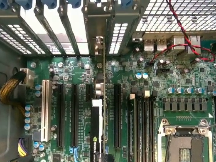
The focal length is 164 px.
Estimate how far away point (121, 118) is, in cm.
23.5
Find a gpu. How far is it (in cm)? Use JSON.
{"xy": [97, 133], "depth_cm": 17.0}
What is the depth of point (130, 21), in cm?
14.5
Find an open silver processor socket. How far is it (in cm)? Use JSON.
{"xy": [185, 149], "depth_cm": 22.8}
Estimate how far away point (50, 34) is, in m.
0.174
